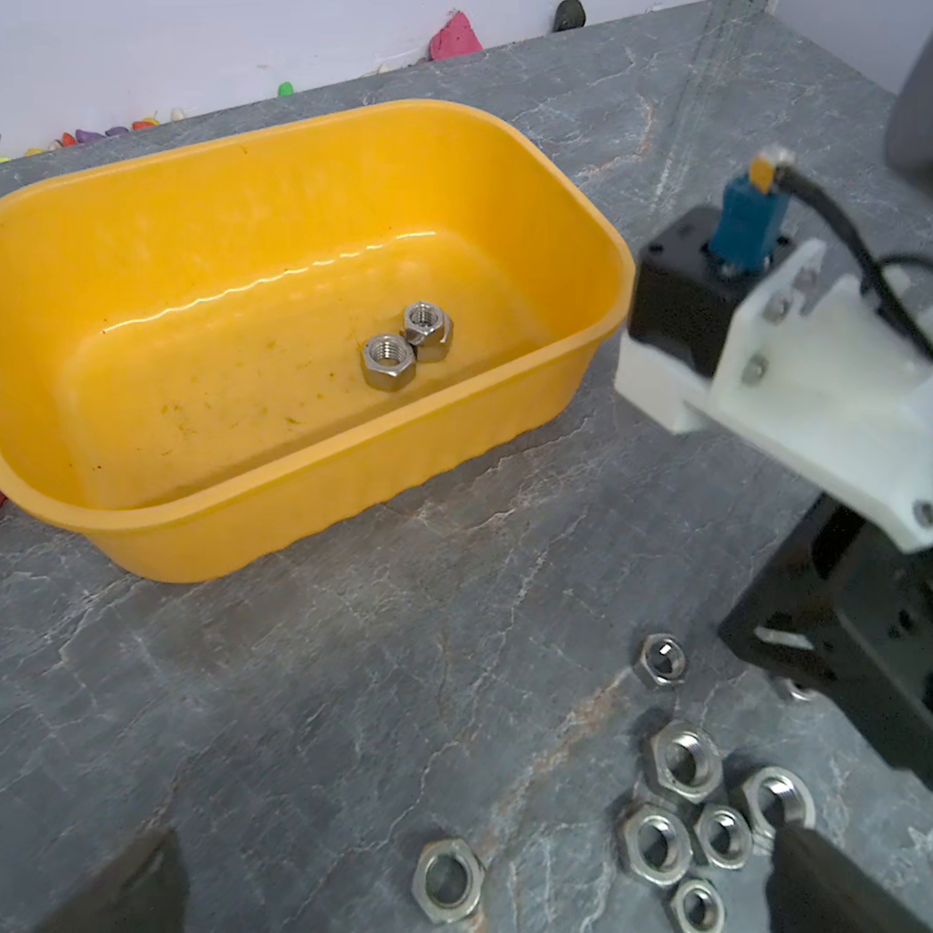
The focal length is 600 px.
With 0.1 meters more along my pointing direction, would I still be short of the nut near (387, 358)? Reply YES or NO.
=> YES.
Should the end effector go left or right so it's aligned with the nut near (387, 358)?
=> Left.
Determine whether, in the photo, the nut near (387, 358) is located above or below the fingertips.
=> Above.
